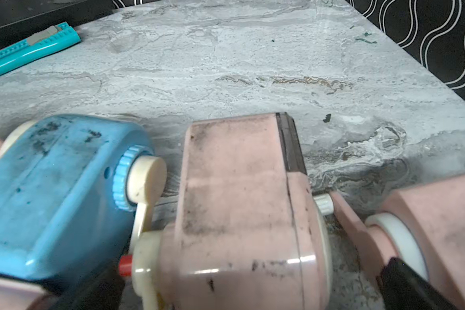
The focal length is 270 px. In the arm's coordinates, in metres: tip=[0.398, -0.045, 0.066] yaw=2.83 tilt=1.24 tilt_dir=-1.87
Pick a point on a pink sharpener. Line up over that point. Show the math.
Pink sharpener: pixel (239, 199)
Going straight down, the gripper lands at: (258, 277)
Offset right in the picture ≈ -0.007 m
Offset up in the picture ≈ 0.026 m
Picture right, in the arm's axes = (cos(yaw), sin(yaw)) = (cos(2.83), sin(2.83)) = (-0.952, 0.307)
Picture up, in the arm's axes = (-sin(yaw), cos(yaw)) = (-0.307, -0.952)
Move = offset right · picture right + offset up · picture up = -0.007 · (-0.952, 0.307) + 0.026 · (-0.307, -0.952) = (-0.001, -0.027) m
New position = tip + move = (0.398, -0.045) + (-0.001, -0.027) = (0.397, -0.072) m
Distance to move = √((-0.001)² + (-0.027)²) = 0.027 m
Lined up already (within 0.02 m)? 0.027 ≥ 0.02, so no
